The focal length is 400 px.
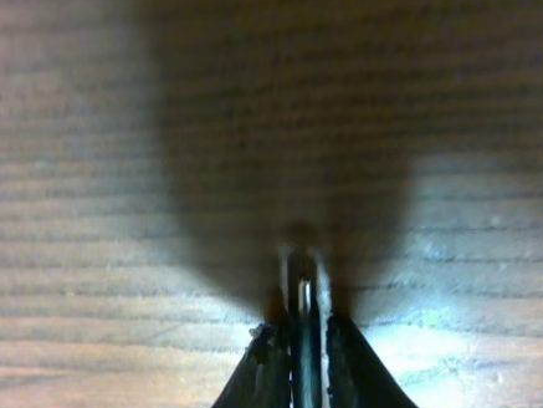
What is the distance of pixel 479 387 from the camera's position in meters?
0.10

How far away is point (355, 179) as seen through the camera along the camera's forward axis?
2.97 inches

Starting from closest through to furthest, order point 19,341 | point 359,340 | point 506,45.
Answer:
point 506,45, point 359,340, point 19,341

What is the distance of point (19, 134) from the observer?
0.08 meters

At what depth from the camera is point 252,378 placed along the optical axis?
0.07m

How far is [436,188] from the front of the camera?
0.07m

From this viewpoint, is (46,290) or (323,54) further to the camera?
(46,290)

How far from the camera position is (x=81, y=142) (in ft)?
0.26

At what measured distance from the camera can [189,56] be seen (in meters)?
0.07

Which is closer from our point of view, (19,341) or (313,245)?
(313,245)

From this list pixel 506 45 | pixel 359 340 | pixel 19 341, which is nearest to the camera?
pixel 506 45

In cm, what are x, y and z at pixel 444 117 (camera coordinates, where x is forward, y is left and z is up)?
(6.8, -3.0, 1.5)

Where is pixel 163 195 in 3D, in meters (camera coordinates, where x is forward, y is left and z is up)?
(0.083, 0.022, 0.002)

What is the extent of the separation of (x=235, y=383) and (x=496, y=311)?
58mm

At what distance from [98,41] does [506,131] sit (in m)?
0.07

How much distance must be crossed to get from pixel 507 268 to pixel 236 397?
0.193 feet

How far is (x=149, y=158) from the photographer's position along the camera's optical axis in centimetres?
8.0

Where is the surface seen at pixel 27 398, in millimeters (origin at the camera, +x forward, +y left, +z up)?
(123, 73, -58)

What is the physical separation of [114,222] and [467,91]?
7.3 cm

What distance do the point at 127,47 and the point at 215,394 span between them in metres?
0.09

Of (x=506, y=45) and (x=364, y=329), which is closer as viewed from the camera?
(x=506, y=45)

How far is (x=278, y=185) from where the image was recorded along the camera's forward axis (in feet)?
0.26

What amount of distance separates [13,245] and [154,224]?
0.118ft
